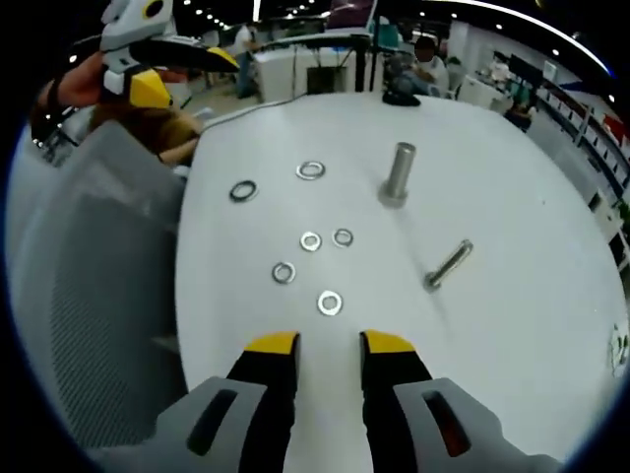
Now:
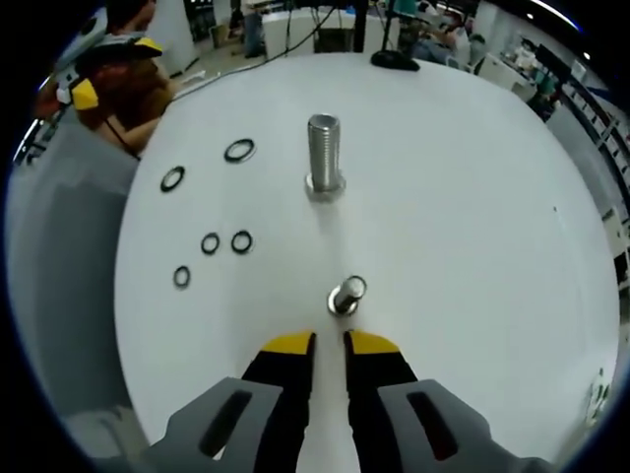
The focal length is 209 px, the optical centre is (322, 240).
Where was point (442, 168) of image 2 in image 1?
[460, 180]
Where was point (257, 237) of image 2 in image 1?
[354, 233]
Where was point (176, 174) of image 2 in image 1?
[246, 187]
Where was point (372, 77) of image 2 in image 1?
[385, 112]
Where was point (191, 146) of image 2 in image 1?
[253, 165]
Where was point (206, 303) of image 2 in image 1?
[319, 289]
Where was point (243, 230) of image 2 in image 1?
[340, 228]
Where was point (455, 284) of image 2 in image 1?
[489, 253]
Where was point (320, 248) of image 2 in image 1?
[403, 237]
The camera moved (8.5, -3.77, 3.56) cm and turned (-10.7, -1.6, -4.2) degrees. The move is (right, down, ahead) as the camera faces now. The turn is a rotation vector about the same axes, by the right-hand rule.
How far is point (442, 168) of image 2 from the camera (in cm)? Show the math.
Match in image 1: (460, 180)
Lens distortion: too large to triangulate
Estimated depth ~ 18.0 cm
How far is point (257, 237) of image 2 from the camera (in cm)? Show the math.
Match in image 1: (354, 233)
Lens distortion: small
Corrected for the turn = (354, 233) rotated by (10.7, 1.6, 4.2) degrees = (363, 196)
Disparity in x = 363 - 257 = 106 px
Pixels from centre = 363 - 322 = 41 px
Depth = (focal length * move right - pixels from centre * move ahead) / disparity = (209 * 8.5 - 41 * 3.56) / 106 = (1776.5 - 145.96) / 106 = 1630.54 / 106 = 15.4 cm
